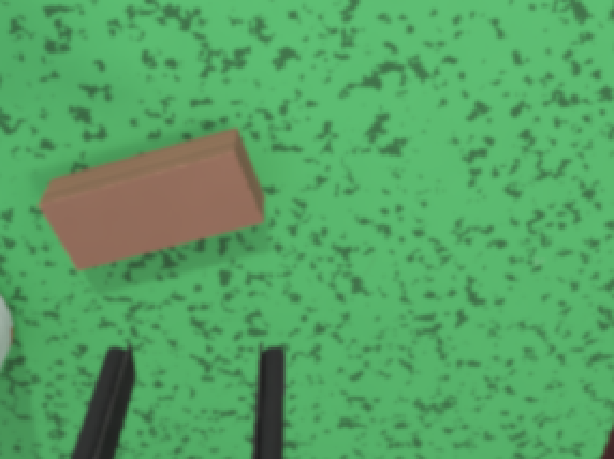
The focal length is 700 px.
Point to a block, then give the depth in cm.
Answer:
(155, 200), 24.2 cm

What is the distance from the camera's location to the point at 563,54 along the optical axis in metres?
0.232

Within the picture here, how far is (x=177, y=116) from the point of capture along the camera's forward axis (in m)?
0.242

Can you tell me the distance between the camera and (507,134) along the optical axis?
0.250 m

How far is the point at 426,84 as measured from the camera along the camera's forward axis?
23.7 cm
